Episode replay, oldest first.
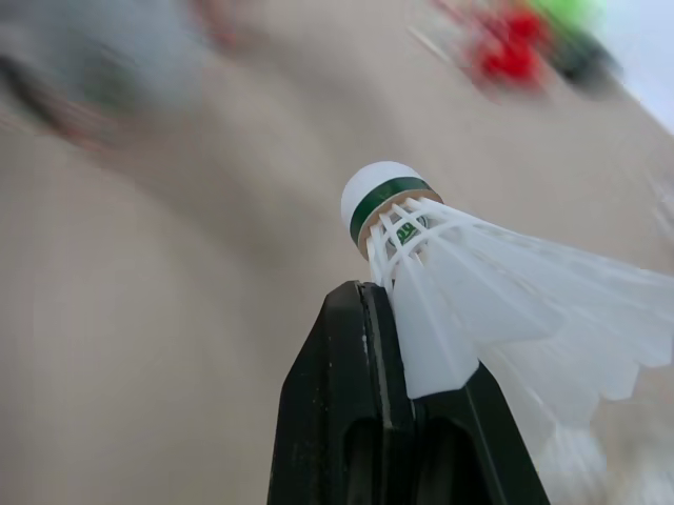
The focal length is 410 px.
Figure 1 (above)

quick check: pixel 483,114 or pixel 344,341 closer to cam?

pixel 344,341

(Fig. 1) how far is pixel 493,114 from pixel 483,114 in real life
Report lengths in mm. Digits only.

12

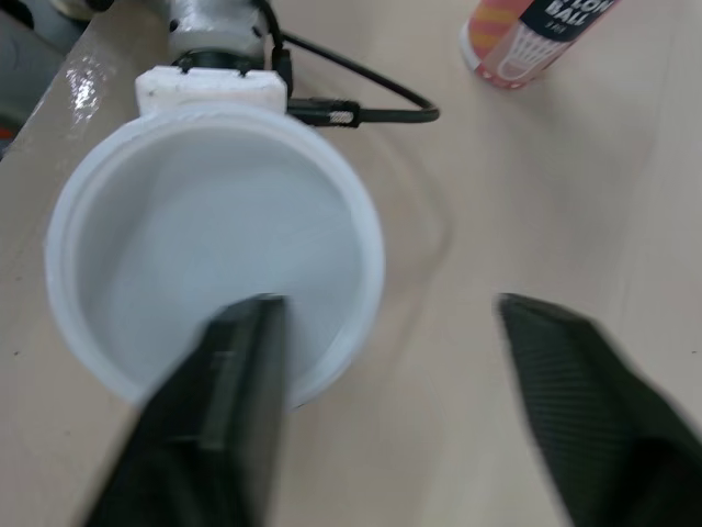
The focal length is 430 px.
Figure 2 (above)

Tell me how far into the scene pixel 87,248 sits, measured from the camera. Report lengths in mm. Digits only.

87

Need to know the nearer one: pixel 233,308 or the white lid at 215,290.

pixel 233,308

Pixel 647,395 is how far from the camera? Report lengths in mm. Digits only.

65

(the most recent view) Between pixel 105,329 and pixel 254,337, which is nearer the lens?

pixel 254,337

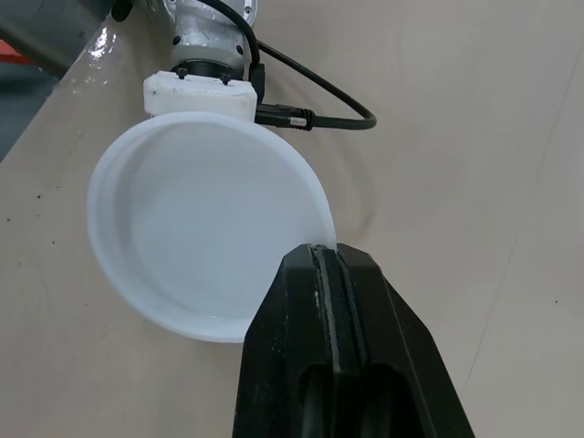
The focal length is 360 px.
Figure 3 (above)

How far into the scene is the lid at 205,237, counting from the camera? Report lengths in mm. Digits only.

110

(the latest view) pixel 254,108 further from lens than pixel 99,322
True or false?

False

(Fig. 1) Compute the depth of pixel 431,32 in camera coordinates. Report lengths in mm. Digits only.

466

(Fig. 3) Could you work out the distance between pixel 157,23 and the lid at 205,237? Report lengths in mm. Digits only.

215

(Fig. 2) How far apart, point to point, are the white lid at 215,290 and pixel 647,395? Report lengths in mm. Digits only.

88

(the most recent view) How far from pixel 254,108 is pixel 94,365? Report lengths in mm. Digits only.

188

